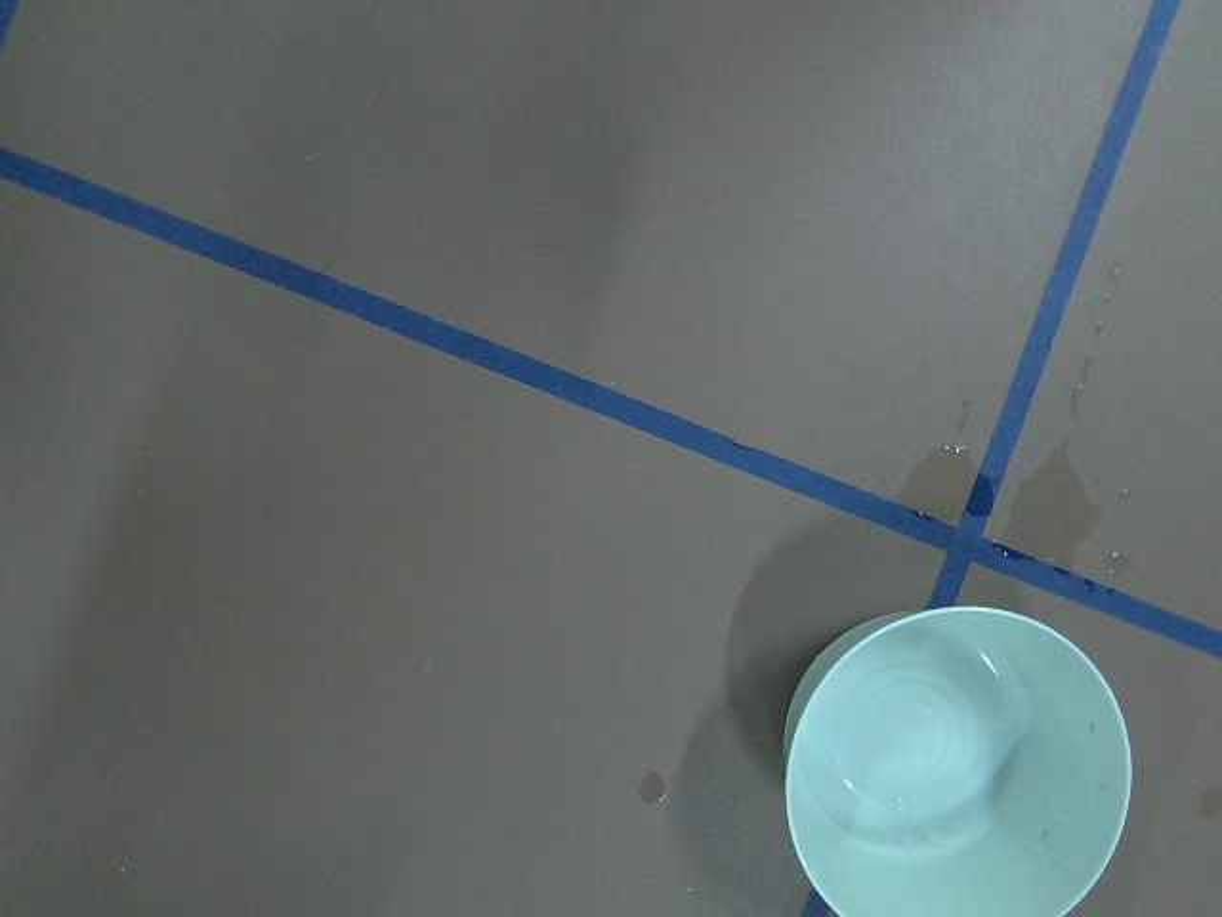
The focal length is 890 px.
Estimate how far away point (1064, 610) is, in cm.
34.2
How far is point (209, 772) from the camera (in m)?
0.328
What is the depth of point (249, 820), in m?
0.329
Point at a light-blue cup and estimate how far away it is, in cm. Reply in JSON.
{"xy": [961, 763], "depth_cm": 33.5}
